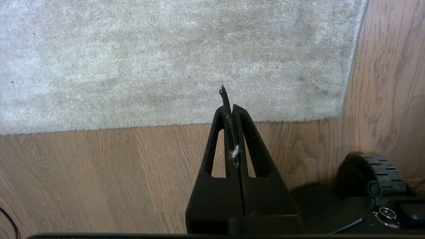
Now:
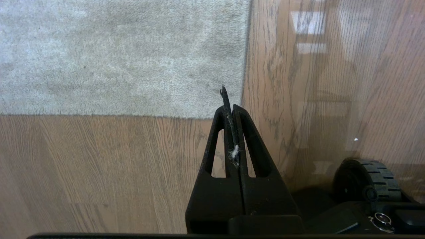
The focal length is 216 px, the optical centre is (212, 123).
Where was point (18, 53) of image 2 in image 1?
[123, 68]
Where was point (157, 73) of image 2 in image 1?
[264, 78]
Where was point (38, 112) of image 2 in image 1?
[136, 124]
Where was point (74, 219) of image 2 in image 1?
[158, 228]
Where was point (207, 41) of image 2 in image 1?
[321, 44]
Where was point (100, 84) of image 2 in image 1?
[203, 93]
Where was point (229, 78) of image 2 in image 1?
[338, 79]
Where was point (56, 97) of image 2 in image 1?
[156, 108]
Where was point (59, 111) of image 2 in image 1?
[157, 122]
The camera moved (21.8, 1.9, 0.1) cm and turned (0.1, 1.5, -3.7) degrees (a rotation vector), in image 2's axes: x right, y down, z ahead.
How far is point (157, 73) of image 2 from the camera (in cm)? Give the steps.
In image 1: (264, 78)
Lens distortion: small
Corrected for the turn = (264, 78) rotated by (-0.1, -1.5, 3.7) degrees = (261, 82)
Shift in x = 261 - 157 = 104 px
Pixels from centre = 261 - 212 = 49 px
Depth = (focal length * move right - pixels from centre * move ahead) / shift = (216 * 21.8 - 49 * 0.1) / 104 = (4708.8 - 4.9) / 104 = 4703.9 / 104 = 45.2 cm
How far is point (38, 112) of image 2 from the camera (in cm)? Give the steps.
In image 1: (136, 124)
Lens distortion: small
Corrected for the turn = (136, 124) rotated by (-0.1, -1.5, 3.7) degrees = (130, 119)
Shift in x = 130 - 38 = 92 px
Pixels from centre = 130 - 212 = -82 px
Depth = (focal length * move right - pixels from centre * move ahead) / shift = (216 * 21.8 - (-82) * 0.1) / 92 = (4708.8 - (-8.2)) / 92 = 4717 / 92 = 51.3 cm
